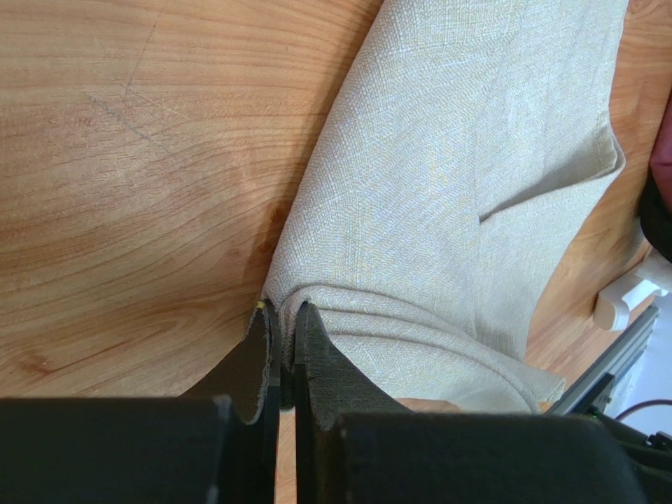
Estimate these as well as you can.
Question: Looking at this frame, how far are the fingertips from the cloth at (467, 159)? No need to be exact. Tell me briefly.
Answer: Roughly 0.11m.

